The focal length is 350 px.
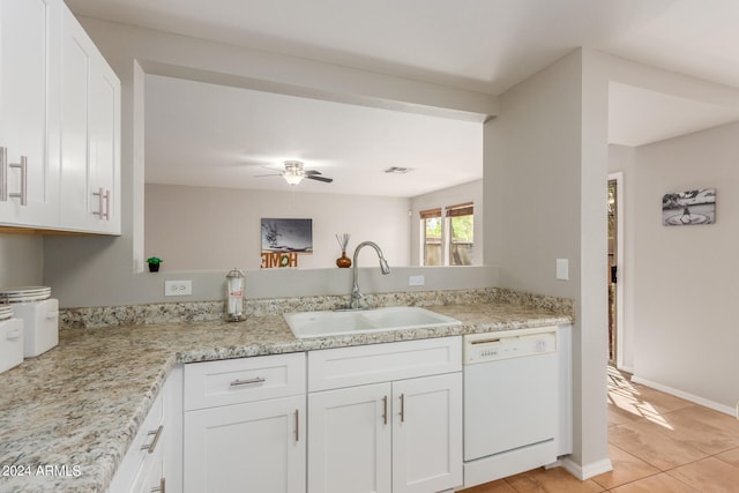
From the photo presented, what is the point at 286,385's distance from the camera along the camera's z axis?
4.68 ft

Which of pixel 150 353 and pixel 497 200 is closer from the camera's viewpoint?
pixel 150 353

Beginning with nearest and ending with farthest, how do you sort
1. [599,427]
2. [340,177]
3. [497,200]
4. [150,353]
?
[150,353] < [599,427] < [497,200] < [340,177]

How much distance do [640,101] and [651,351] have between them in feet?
7.17

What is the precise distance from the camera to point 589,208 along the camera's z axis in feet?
6.36

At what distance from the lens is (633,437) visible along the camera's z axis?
2314 millimetres

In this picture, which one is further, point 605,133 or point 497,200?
point 497,200

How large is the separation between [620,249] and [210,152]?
439cm

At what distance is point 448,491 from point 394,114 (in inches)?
101

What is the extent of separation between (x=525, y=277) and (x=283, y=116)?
2.24 meters

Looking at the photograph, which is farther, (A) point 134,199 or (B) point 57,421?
(A) point 134,199

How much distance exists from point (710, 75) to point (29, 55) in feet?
11.0

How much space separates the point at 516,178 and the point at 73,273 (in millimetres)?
2572

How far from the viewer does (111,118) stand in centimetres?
155

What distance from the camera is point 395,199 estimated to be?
296 inches

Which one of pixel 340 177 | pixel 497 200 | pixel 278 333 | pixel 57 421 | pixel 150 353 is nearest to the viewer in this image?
pixel 57 421

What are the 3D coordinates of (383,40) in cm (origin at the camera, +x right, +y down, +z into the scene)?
(8, -108, 187)

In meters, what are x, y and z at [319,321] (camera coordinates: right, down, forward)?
(-0.28, 0.42, 2.00)

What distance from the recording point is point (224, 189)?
6.27m

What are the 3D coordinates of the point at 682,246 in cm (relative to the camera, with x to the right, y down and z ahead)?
(258, 0, 291)

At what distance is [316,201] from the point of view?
6.85 metres

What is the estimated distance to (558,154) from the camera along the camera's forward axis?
2062mm

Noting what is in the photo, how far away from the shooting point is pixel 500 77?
226 centimetres
